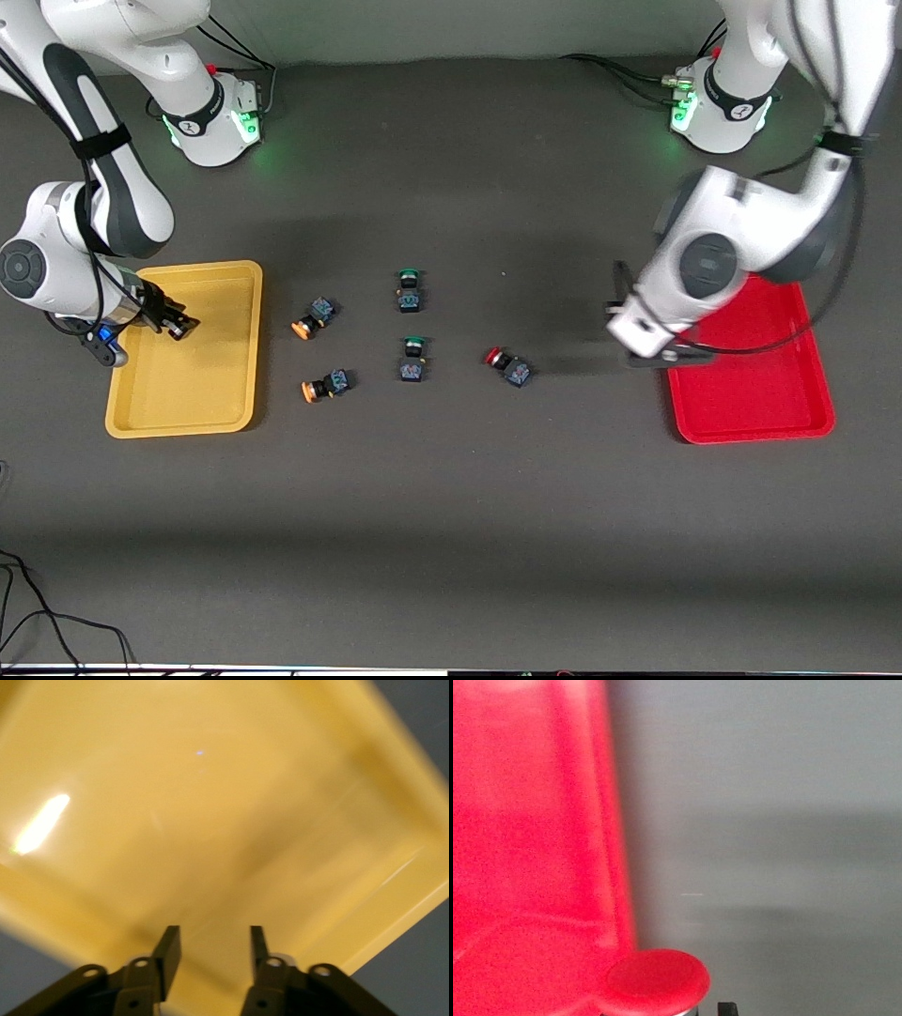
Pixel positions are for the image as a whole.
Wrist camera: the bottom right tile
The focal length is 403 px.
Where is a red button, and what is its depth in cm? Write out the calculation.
Position in the image: (658, 985)
Endpoints: (600, 986), (709, 986)
Size in pixels = 709 - 600 = 109 px
True size ≈ 3.4 cm
Depth = focal length * true size / size in pixels = 403 * 3.4 / 109 = 12.6 cm
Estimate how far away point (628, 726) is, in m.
0.218
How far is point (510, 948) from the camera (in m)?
0.278
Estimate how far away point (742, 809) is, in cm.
23.2
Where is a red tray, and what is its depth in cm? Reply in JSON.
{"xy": [477, 867], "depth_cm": 25.7}
